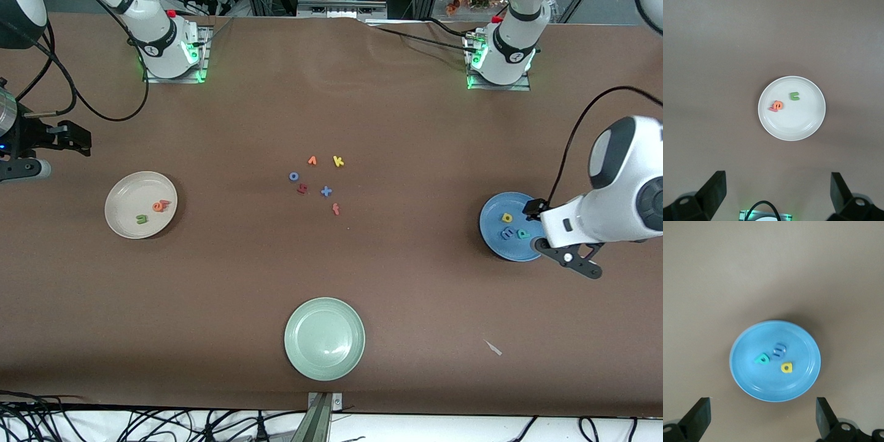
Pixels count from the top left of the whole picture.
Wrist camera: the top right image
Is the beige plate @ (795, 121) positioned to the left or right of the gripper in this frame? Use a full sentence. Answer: Aligning the TCP with the beige plate @ (795, 121) requires a shift to the right.
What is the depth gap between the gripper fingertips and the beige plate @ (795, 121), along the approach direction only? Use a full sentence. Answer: Along where the gripper points, the separation between its tips and the beige plate @ (795, 121) is 39.2 cm.
